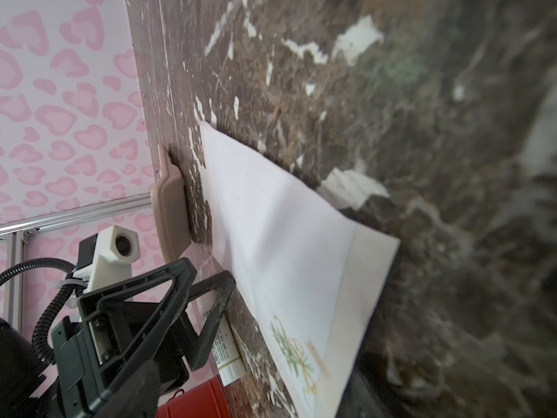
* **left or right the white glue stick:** left
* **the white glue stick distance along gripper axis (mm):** 107
